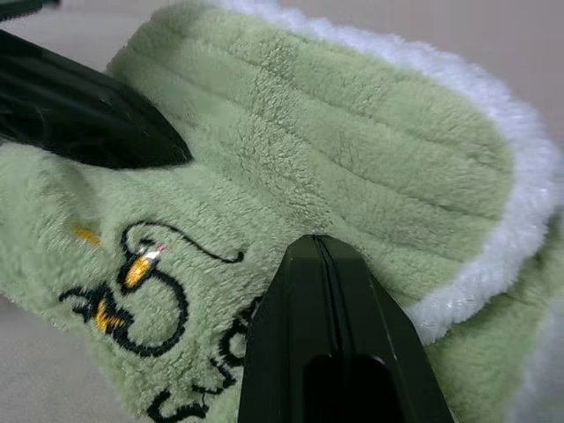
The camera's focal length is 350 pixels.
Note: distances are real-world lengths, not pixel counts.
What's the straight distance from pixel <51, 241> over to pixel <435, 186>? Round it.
10 centimetres

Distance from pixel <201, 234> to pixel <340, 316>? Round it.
5 centimetres

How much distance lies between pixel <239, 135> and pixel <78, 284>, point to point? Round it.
6 centimetres

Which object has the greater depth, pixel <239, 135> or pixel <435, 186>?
pixel <239, 135>

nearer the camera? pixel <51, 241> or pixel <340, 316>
pixel <340, 316>

